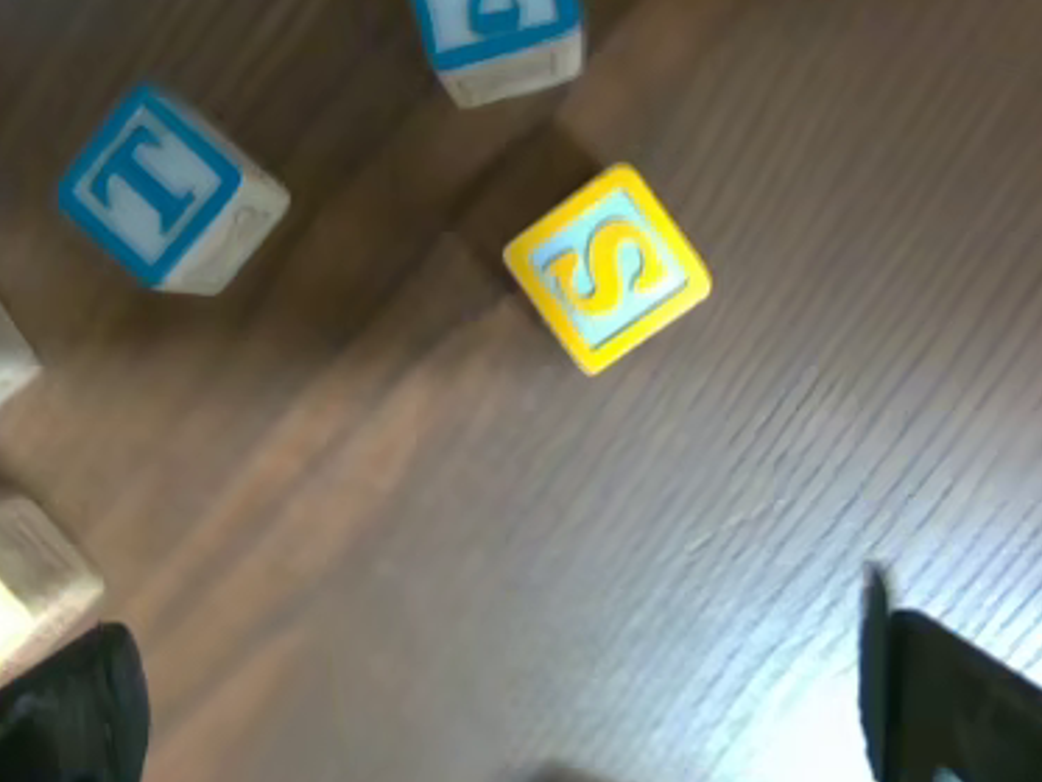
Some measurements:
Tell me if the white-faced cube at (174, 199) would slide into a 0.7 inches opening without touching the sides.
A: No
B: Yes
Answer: A
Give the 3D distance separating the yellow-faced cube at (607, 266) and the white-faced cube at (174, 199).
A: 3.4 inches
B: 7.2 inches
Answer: A
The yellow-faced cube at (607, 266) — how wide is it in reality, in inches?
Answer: 1.2 inches
